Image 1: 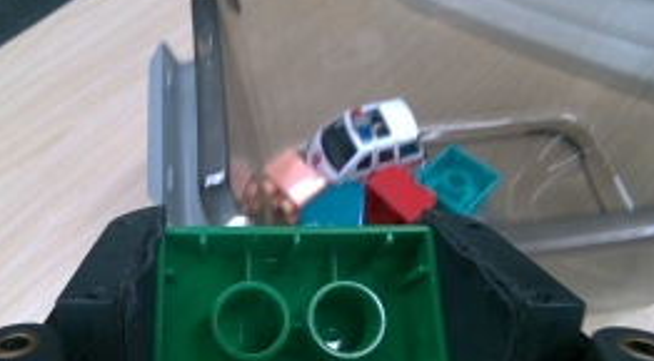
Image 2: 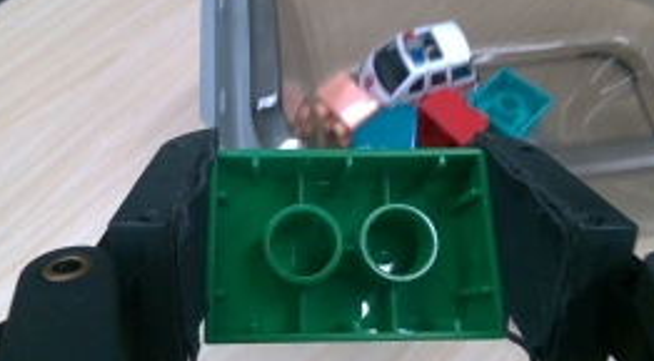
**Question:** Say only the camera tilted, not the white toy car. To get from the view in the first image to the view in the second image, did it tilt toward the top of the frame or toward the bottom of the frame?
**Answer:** toward the bottom of the frame

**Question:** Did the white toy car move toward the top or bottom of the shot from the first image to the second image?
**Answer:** top

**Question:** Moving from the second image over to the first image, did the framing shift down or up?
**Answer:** up

